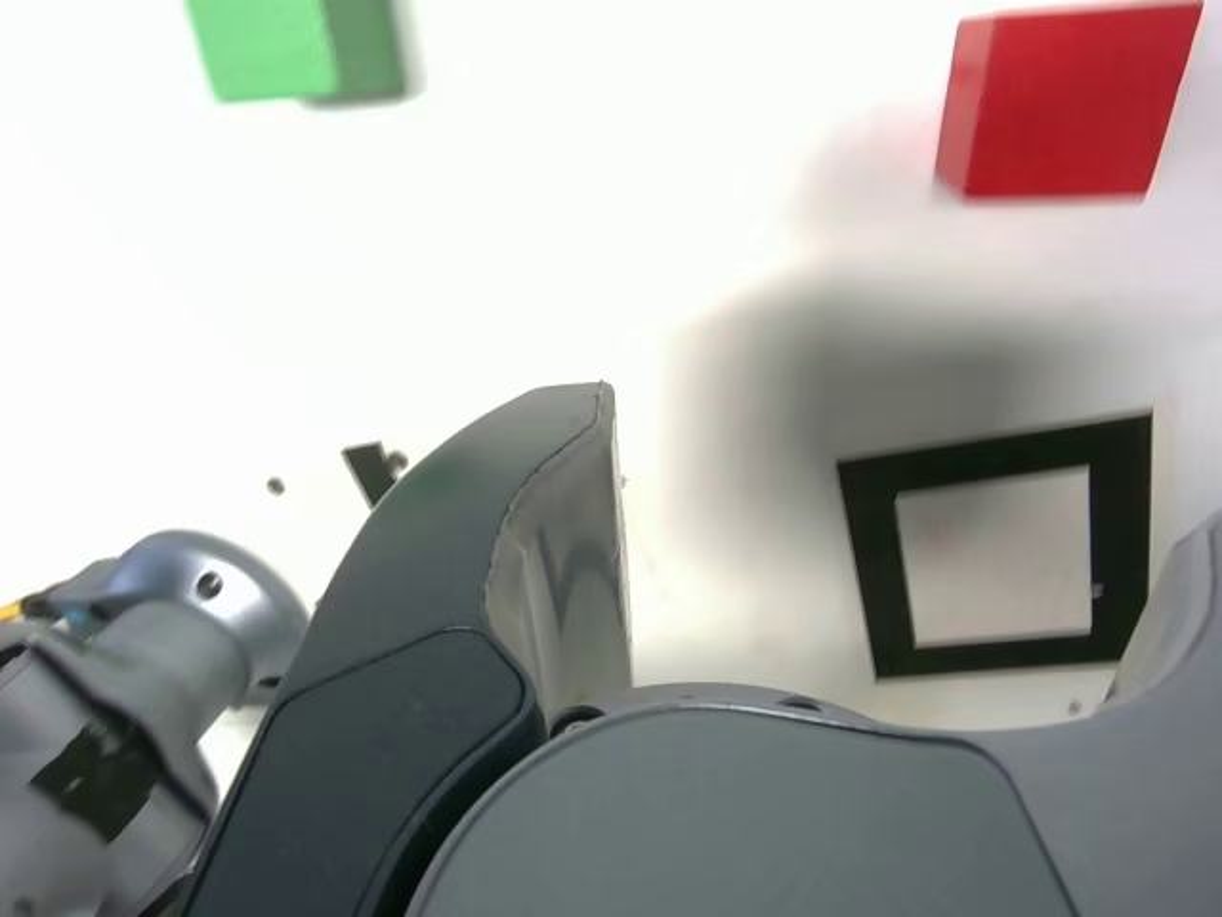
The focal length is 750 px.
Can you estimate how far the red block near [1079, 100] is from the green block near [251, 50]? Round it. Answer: 21 centimeters
